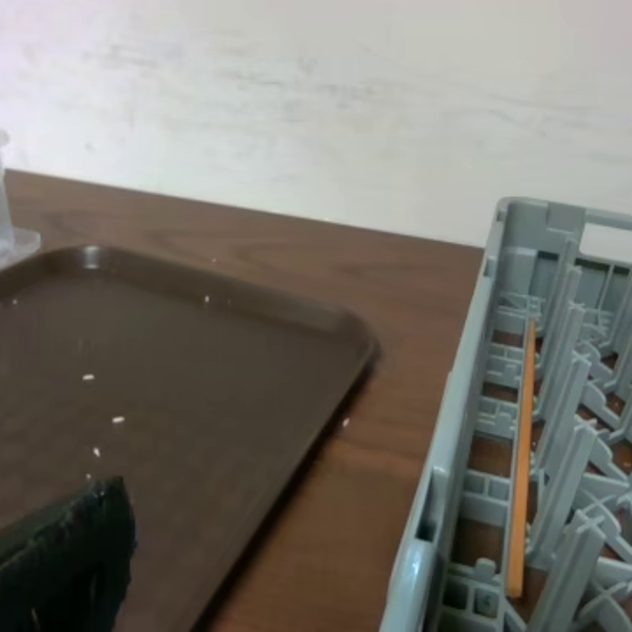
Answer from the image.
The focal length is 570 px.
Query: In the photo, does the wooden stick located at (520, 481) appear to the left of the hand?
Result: No.
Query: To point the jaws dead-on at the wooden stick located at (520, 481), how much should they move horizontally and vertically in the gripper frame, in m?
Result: 0.062 metres to the right and 0.134 metres down.
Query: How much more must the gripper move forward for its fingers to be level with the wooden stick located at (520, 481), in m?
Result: 0.164 metres.
